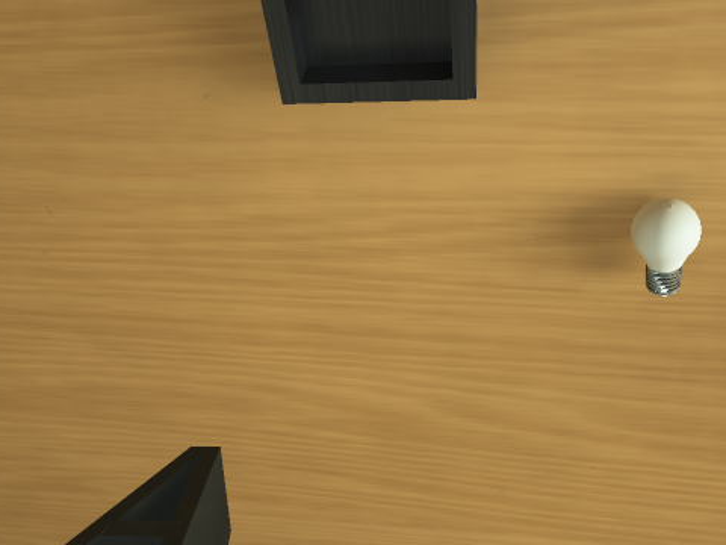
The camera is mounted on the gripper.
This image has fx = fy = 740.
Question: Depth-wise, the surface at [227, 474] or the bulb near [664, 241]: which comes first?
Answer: the bulb near [664, 241]

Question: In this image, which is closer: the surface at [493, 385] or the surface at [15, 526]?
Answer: The closer one is the surface at [493, 385].

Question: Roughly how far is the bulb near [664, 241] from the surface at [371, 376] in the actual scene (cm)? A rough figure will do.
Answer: Estimated: 15 centimetres.

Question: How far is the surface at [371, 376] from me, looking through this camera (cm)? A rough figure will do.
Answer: Roughly 34 centimetres from the viewpoint.

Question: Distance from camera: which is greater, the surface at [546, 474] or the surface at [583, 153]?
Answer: The surface at [546, 474] is deeper.

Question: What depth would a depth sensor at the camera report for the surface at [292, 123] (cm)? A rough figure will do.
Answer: Somewhere near 25 centimetres.

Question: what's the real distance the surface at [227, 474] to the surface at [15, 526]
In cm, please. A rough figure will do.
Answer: Estimated: 19 centimetres.

